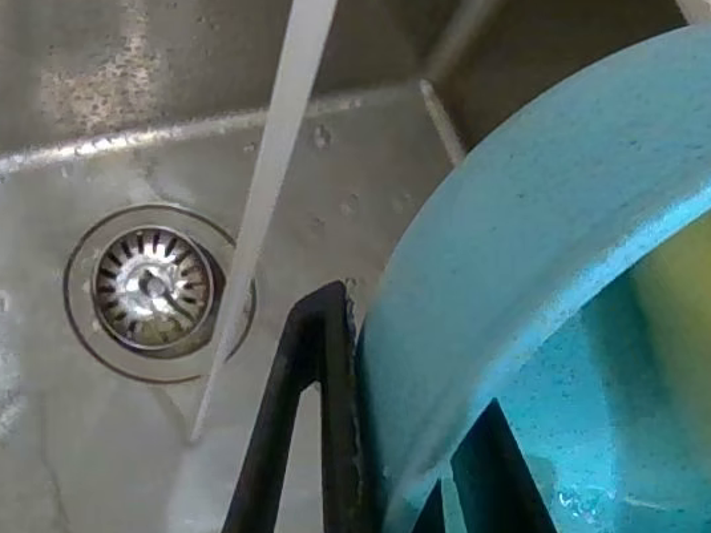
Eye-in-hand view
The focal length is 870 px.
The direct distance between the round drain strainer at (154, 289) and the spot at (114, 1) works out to one hundred sixty-five millimetres.
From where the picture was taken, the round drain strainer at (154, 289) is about five hundred eighteen millimetres away.
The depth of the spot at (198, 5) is four hundred sixty-nine millimetres.
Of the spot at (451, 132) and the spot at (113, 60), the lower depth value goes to the spot at (113, 60).
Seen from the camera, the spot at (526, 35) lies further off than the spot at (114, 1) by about eighty-five millimetres.
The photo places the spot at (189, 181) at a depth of five hundred fifty-one millimetres.
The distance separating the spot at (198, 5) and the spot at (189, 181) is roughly one hundred nineteen millimetres.
